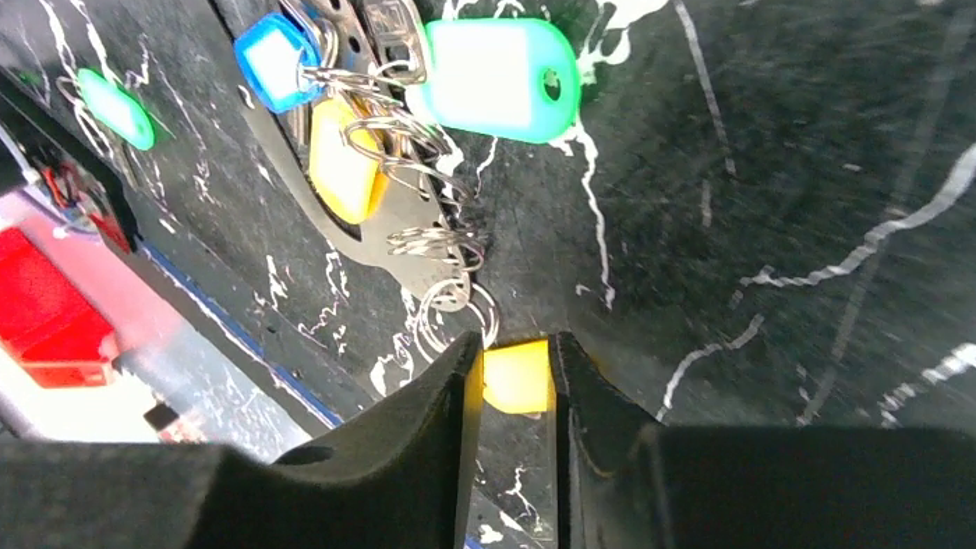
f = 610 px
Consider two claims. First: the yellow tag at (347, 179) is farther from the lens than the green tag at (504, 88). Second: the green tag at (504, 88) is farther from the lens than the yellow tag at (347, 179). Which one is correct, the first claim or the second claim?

the first claim

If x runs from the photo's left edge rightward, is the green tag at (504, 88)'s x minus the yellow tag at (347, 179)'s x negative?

no

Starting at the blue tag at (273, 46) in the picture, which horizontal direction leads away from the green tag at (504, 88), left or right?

left

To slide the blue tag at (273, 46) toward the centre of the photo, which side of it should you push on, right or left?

left

